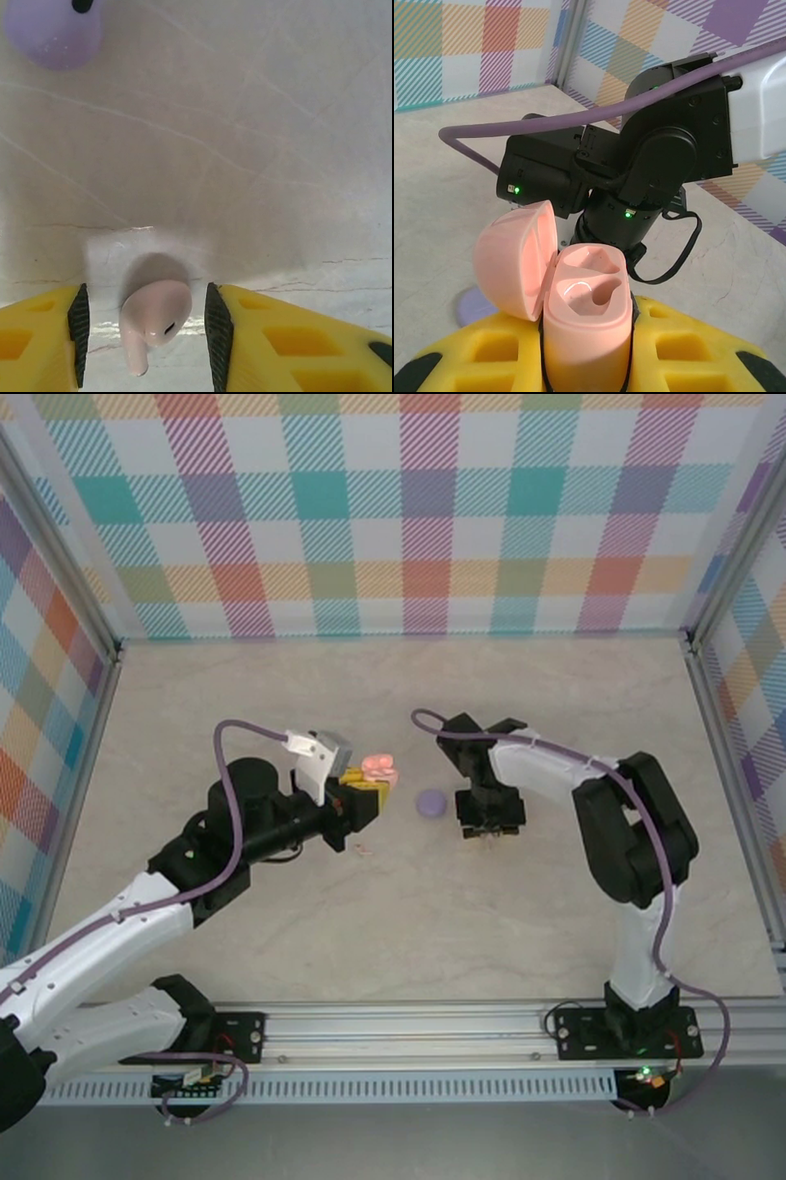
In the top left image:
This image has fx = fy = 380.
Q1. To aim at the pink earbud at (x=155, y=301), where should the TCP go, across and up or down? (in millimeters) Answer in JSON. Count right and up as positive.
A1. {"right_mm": 2, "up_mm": 1}

